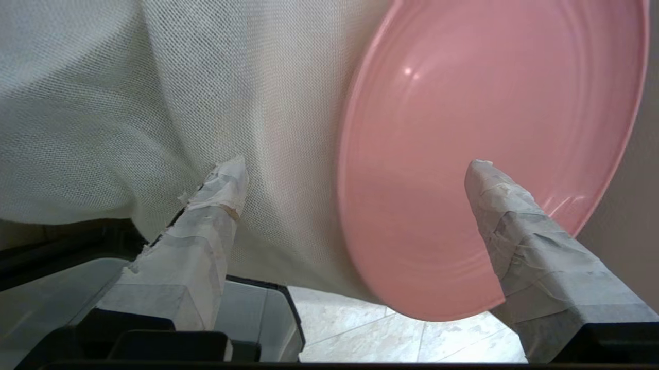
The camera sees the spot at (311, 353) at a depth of 36in.
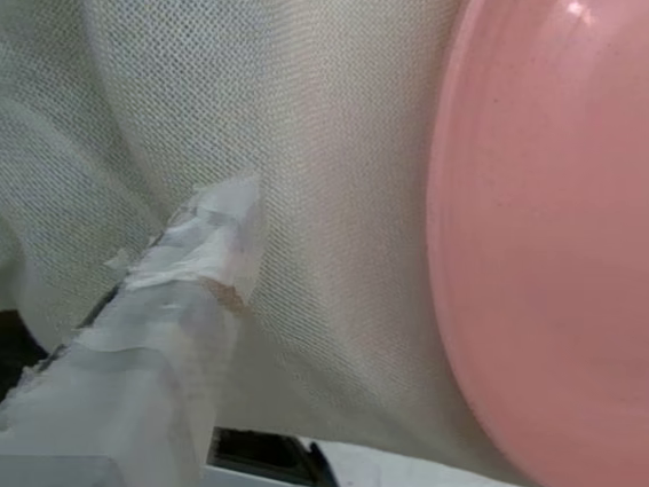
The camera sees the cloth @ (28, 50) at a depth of 5in.
